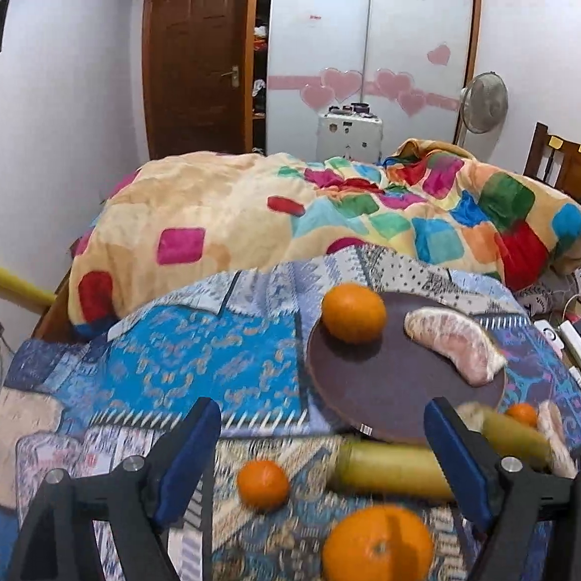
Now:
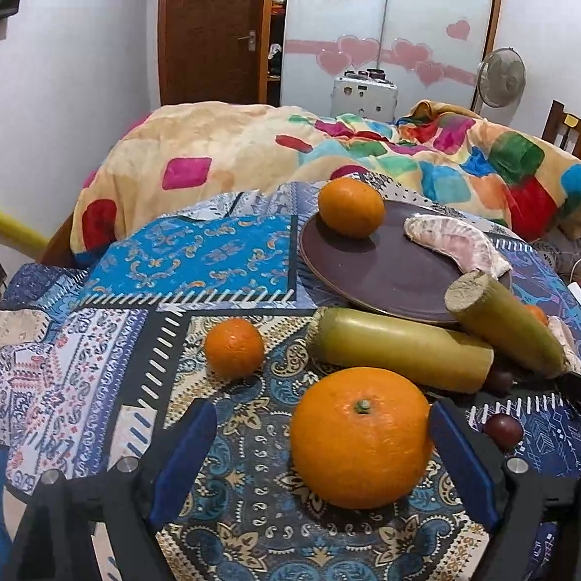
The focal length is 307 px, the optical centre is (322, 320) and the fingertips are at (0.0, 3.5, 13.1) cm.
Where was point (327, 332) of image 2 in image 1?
[345, 469]
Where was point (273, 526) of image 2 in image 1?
out of view
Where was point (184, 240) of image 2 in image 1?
[193, 352]
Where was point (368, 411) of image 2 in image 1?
[384, 553]
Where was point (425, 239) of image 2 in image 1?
[425, 338]
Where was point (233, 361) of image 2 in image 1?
[264, 497]
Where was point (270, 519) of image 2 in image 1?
out of view
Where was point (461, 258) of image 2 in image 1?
[459, 359]
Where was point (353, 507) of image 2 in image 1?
out of view
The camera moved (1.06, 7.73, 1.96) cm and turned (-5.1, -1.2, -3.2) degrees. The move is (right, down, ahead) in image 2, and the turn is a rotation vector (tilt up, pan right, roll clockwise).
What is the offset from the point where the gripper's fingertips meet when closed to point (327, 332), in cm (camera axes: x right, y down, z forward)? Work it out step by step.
Same point in image 1: (345, 469)
Lens distortion: too large to triangulate
Depth ≈ 17.7 cm
Right of the camera = (x - centre x) × depth / focal length = (327 - 322) × 17.7 / 307 = 0.3 cm
Down from the camera = (y - centre y) × depth / focal length = (332 - 320) × 17.7 / 307 = 0.7 cm
From the fingertips = (right, down, depth) - fingertips = (0.3, 0.7, 17.7) - (0.0, 3.5, 13.1) = (0.3, -2.8, 4.6) cm
Between the fingers? no
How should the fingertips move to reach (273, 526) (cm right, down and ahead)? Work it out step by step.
Same point in image 1: out of view, so can't triangulate
Depth ≈ 12.2 cm
Right of the camera ≈ -2.4 cm
Down from the camera ≈ 10.0 cm
From the fingertips = (right, down, depth) - fingertips = (-2.4, 10.0, 12.2) - (0.0, 3.5, 13.1) = (-2.4, 6.5, -0.9) cm
Between the fingers? no
